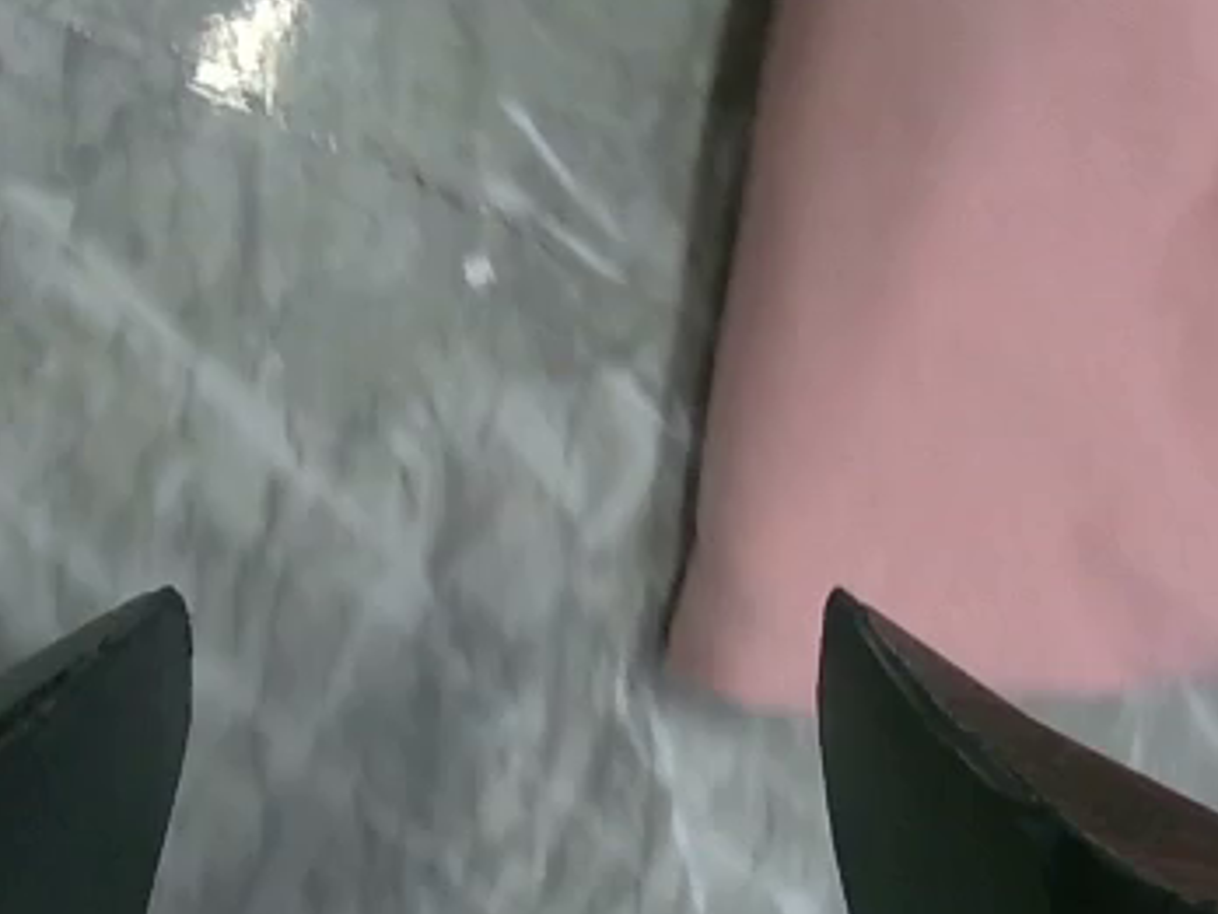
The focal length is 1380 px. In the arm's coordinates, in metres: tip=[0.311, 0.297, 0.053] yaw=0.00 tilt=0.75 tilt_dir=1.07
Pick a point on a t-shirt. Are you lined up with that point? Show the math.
T-shirt: pixel (1149, 155)
Spot straight below the gripper: (374, 524)
Error right in the picture ≈ 0.122 m
Error up in the picture ≈ 0.050 m
Picture right, in the arm's axes = (cos(yaw), sin(yaw)) = (cos(0.00), sin(0.00)) = (1.000, 0.000)
Picture up, in the arm's axes = (-sin(yaw), cos(yaw)) = (0.000, 1.000)
Move = error right * picture right + error up * picture up = 0.122 * (1.000, 0.000) + 0.050 * (0.000, 1.000) = (0.122, 0.050) m
New position = tip + move = (0.311, 0.297) + (0.122, 0.050) = (0.433, 0.347) m
Length of the move = sqrt(0.122^2 + 0.050^2) = 0.132 m
Lined up (within 0.02 m)? 0.132 >= 0.02, so no
